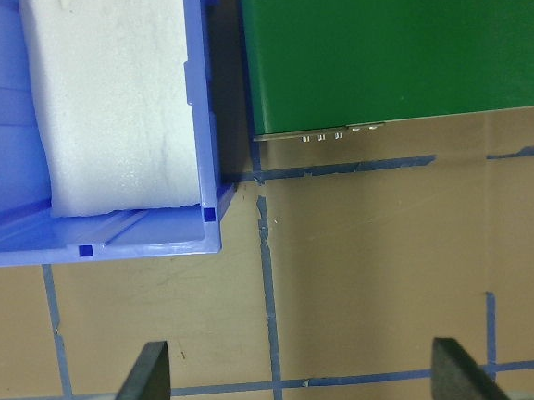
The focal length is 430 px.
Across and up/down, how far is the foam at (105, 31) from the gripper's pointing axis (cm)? Move 16.1 cm to the left and 18.2 cm up.
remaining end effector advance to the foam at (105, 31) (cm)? 25.9 cm or so.
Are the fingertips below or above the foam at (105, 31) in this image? The fingertips appear below the foam at (105, 31) in the image.
